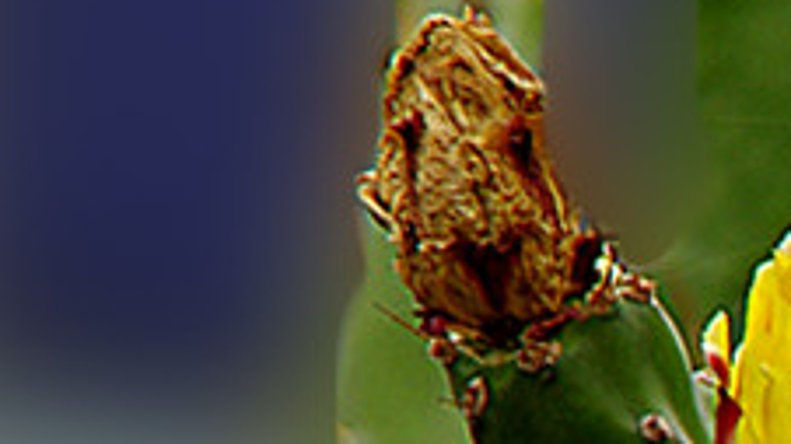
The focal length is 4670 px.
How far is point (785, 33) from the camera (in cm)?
75.9
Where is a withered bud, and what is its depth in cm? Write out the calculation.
Pixel: (481, 190)
Edge pixels: (425, 22), (519, 340)
Apparent size = sqrt((519 - 425)^2 + (340 - 22)^2) = 332 px
True size: about 4.1 cm
Depth = focal length * true size / apparent size = 4670 * 4.1 / 332 = 57.7 cm
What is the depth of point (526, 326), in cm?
59.4
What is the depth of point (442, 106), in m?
0.574
